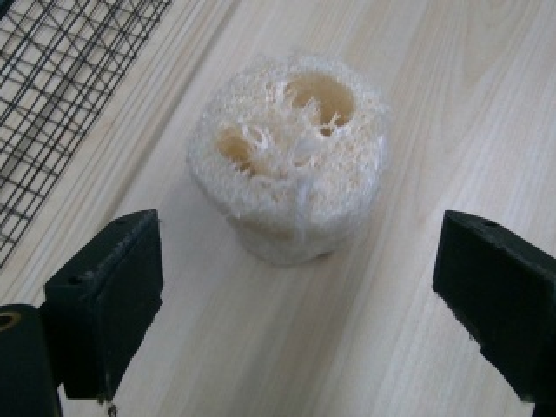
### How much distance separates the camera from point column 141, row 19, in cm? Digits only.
22.0

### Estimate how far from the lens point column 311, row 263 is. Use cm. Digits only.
18.0

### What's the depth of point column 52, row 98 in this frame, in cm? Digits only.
20.7

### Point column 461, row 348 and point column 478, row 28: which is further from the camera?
point column 478, row 28

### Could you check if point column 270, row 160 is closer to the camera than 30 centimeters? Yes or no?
Yes.

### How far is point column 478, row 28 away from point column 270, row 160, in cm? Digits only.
17.7

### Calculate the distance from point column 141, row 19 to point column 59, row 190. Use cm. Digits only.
11.1

